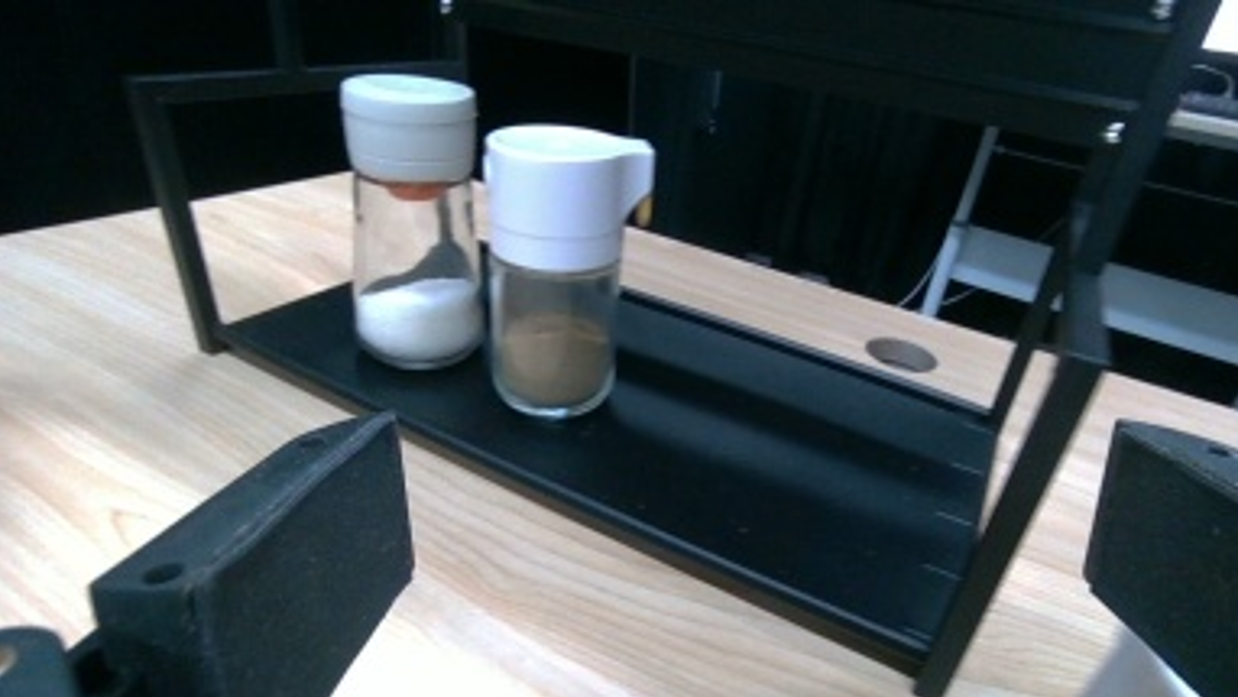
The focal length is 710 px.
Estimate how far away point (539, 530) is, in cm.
29.4
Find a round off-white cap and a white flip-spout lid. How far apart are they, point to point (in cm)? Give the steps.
Round off-white cap: pixel (409, 115), depth: about 30.0 cm
White flip-spout lid: pixel (565, 173), depth: about 27.8 cm
Offset across the image: about 7.8 cm
Depth offset = 30.0 - 27.8 = 2.2 cm
Total distance = sqrt(offset across the image^2 + depth offset^2) = sqrt(7.8^2 + 2.2^2) = 8.1 cm
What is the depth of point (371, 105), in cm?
29.8
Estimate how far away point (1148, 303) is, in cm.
164.0
